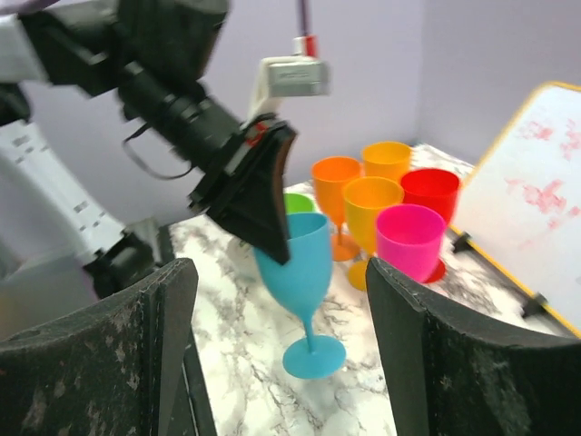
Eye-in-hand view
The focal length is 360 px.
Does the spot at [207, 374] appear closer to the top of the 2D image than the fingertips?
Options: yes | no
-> no
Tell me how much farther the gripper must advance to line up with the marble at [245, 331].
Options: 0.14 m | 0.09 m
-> 0.14 m
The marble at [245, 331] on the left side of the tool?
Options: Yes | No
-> Yes
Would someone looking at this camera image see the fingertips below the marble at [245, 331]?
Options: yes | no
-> no
